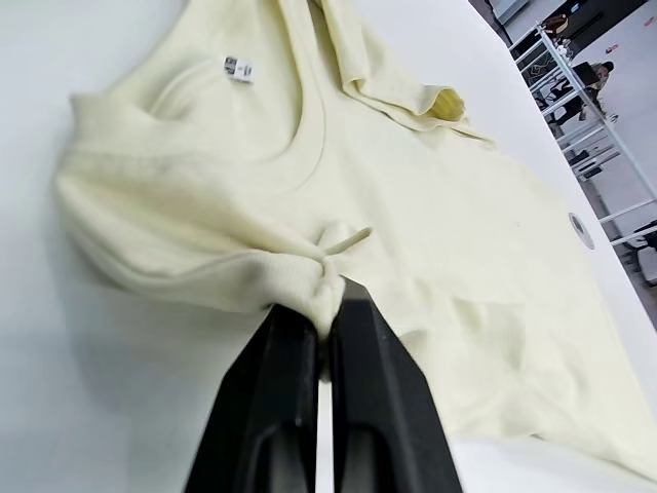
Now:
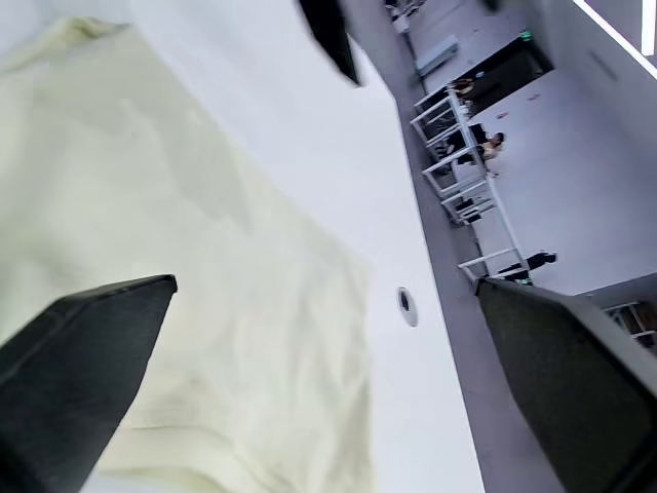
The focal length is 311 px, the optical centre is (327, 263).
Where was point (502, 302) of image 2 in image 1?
on the gripper
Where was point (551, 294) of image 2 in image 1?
on the gripper
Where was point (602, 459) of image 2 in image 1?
on the gripper
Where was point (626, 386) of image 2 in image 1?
on the gripper
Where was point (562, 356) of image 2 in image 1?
on the gripper
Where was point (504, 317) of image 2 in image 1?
on the gripper
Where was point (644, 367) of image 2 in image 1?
on the gripper
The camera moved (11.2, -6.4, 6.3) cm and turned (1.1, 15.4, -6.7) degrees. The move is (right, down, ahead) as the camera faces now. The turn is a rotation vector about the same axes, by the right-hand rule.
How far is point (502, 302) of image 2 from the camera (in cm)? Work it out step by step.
Match in image 1: it moves with the camera, so can't triangulate
Estimated depth: about 8.5 cm
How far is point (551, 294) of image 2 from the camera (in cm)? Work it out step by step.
Match in image 1: it moves with the camera, so can't triangulate
Estimated depth: about 6.9 cm
